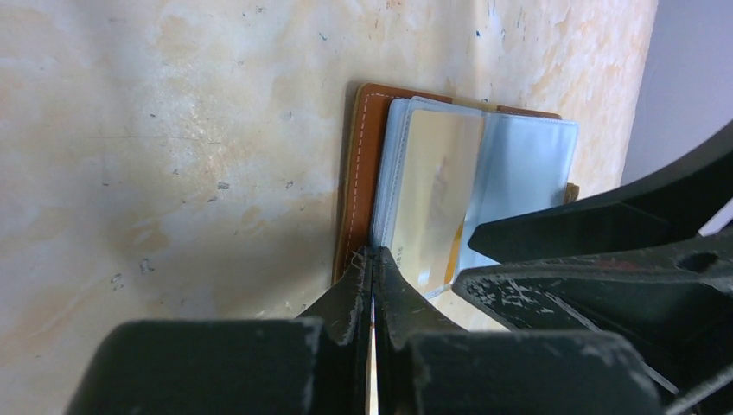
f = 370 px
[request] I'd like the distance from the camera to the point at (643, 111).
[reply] Around 20.2 inches.
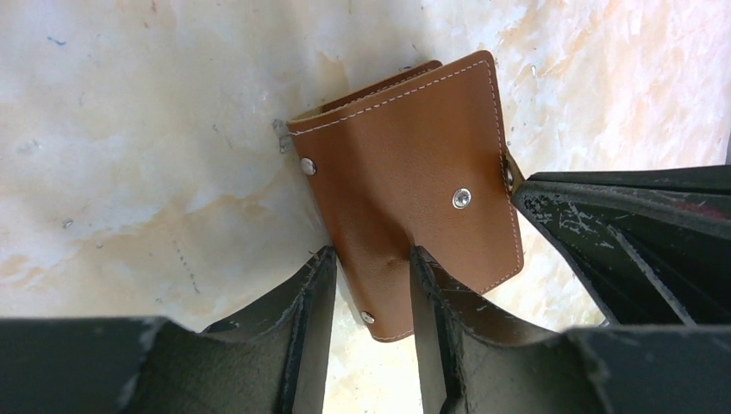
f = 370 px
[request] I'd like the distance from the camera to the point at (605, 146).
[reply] Around 10.1 inches.
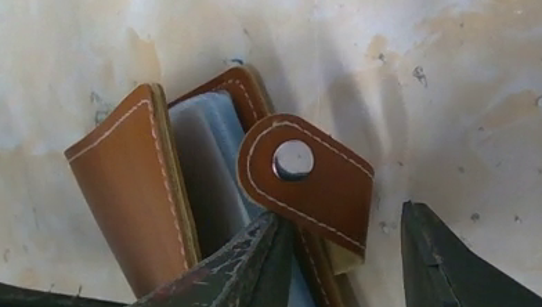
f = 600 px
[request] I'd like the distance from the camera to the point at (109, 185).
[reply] Around 6.6 inches.
